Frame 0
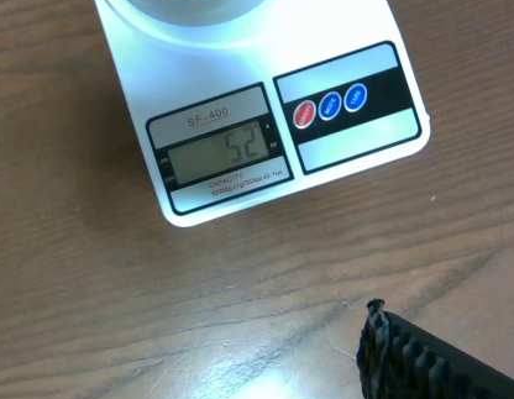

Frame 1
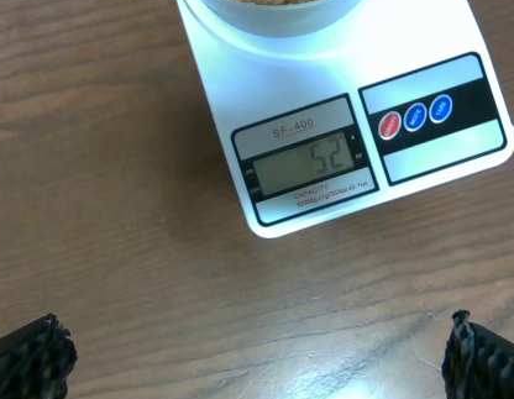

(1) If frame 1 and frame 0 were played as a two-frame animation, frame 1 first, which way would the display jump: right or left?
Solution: left
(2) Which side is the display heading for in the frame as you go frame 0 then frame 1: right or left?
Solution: right
